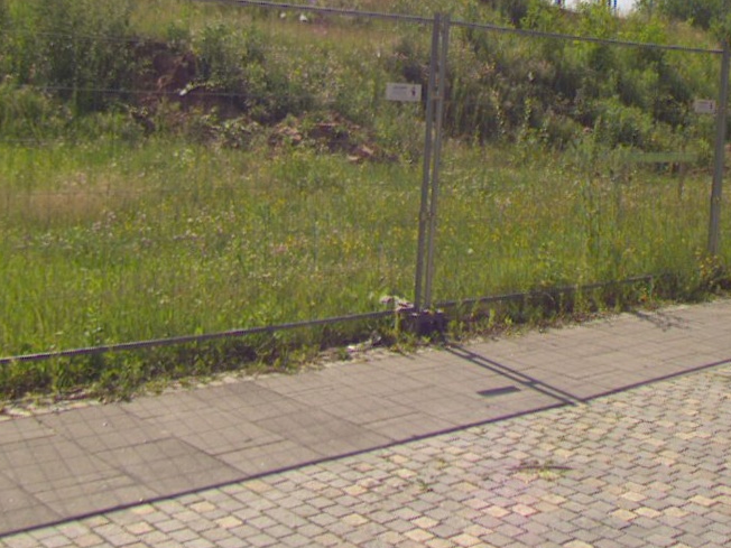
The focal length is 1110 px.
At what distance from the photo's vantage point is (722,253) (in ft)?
31.7

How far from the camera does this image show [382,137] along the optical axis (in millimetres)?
16777

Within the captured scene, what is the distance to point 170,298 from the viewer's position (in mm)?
6379

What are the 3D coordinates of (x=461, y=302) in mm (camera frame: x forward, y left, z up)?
(7420, -624, -169)

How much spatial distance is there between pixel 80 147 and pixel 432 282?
24.3 ft

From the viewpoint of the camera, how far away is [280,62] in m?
19.9

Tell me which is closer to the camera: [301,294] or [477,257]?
[301,294]

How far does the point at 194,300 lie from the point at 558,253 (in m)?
3.31

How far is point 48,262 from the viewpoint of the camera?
728cm

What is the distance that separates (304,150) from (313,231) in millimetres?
4813

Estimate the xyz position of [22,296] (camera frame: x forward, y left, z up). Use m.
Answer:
(6.44, 1.98, -0.12)

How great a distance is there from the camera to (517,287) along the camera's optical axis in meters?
7.97

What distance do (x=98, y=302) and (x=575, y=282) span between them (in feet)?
11.3

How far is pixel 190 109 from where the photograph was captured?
18393 millimetres

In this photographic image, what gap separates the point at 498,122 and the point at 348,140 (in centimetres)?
586

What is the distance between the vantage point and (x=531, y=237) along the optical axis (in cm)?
970

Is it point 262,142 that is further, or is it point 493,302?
point 262,142

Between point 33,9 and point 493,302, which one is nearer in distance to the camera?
point 493,302

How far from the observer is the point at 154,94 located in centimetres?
1880

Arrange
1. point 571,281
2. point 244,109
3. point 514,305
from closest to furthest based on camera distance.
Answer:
point 514,305, point 571,281, point 244,109

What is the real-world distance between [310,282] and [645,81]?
71.5 ft

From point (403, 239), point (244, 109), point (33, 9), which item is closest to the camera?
point (403, 239)

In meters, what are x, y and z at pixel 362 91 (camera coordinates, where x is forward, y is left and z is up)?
(19.58, 0.06, 3.12)
